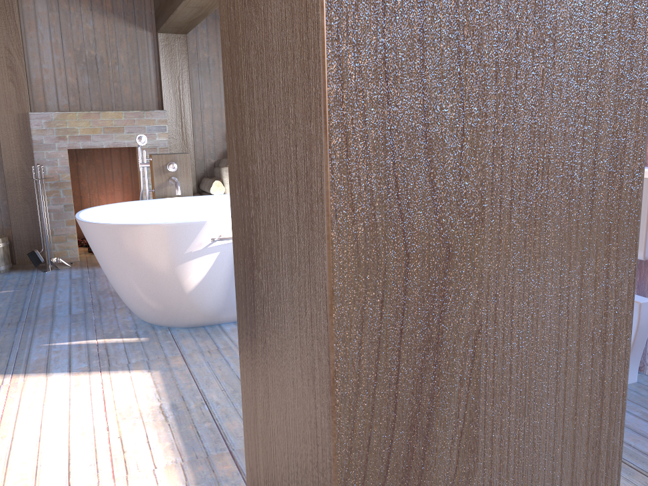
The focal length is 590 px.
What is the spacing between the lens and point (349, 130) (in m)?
0.34

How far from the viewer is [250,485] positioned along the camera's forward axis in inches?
24.6

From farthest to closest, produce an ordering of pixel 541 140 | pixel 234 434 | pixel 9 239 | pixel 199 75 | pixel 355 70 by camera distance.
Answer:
pixel 199 75, pixel 9 239, pixel 234 434, pixel 541 140, pixel 355 70

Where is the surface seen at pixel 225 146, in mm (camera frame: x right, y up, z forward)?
(-967, 944, 5789)

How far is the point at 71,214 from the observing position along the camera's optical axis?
515 centimetres

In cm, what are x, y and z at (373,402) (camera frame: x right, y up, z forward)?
(3, -10, 38)

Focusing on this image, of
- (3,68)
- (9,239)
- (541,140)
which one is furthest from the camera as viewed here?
(9,239)

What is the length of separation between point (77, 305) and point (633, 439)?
10.7 feet

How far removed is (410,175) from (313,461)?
213 millimetres

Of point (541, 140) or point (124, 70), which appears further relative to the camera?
point (124, 70)

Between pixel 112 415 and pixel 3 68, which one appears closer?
pixel 112 415

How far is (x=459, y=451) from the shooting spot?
1.37ft

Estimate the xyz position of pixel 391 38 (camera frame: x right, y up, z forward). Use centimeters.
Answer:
(4, 12, 34)

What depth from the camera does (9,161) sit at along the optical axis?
5.00 m

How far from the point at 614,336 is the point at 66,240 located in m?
5.33

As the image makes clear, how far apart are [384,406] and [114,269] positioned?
3.05 metres

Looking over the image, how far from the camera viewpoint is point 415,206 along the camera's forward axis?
0.37m

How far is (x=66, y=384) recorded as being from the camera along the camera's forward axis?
2672mm

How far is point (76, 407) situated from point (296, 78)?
96.0 inches

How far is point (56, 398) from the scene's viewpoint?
2533mm

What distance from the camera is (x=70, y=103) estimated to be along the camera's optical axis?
519 centimetres

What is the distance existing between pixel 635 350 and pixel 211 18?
4630 mm

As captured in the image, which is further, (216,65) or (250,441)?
(216,65)
